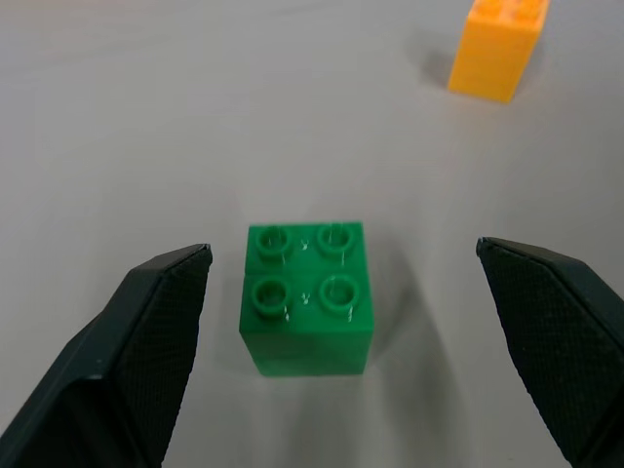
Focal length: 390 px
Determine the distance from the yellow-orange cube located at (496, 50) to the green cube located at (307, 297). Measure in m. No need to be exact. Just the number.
0.15
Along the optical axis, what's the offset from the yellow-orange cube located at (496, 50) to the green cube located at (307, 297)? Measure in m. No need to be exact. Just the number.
-0.07
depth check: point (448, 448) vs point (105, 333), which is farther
point (448, 448)
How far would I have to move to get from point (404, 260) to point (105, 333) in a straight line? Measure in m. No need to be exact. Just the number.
0.11
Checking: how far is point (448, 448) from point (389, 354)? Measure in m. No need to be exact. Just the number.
0.03
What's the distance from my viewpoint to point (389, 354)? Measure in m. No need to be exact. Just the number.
0.12
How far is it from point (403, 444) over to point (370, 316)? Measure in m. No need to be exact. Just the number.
0.04
